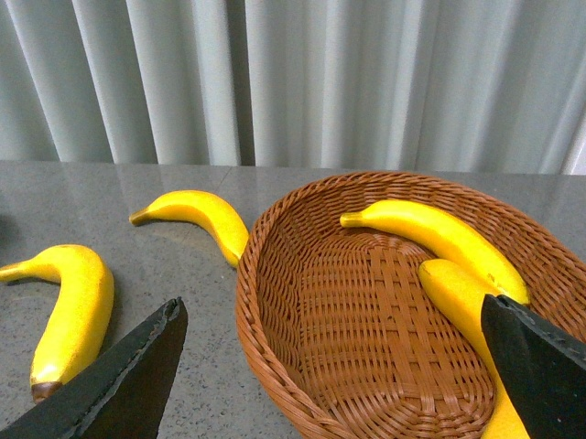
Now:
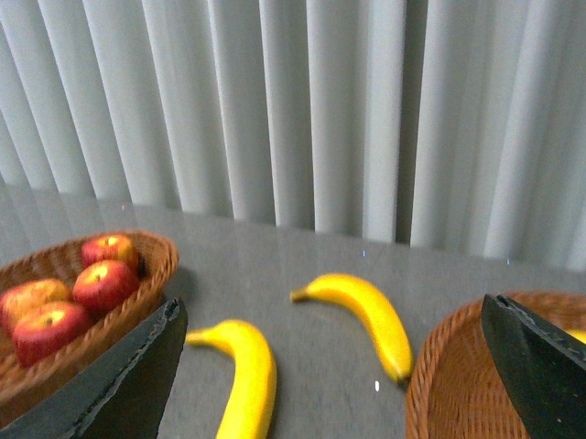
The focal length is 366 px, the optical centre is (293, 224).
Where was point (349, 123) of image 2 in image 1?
[177, 40]
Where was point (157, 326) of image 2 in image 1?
on the gripper
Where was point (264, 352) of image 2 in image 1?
[95, 264]
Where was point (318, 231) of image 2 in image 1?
[161, 164]
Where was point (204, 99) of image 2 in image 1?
out of view
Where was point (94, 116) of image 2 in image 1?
out of view
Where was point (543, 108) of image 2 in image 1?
[353, 21]
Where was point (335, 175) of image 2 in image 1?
[171, 99]
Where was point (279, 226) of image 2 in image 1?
[117, 163]
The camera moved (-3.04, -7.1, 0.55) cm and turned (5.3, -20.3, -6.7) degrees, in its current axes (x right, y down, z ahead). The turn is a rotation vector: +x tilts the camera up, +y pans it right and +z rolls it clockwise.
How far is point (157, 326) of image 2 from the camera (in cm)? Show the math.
Match in image 1: it moves with the camera, so can't triangulate
Depth by eye ≈ 8.4 cm
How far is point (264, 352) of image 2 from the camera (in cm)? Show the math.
Match in image 1: (95, 264)
Lens distortion: small
Corrected for the turn = (95, 264) rotated by (-5.3, 20.3, 6.7) degrees = (235, 278)
Parallax in y = 278 - 352 = -74 px
Pixels from centre = 278 - 224 = 54 px
Depth = (focal length · move down - pixels from centre · move ahead) / parallax = (366 · (-7.1) - 54 · 0.55) / (-74) = (-2598.6 - 29.7) / (-74) = -2628.3 / (-74) = 35.5 cm
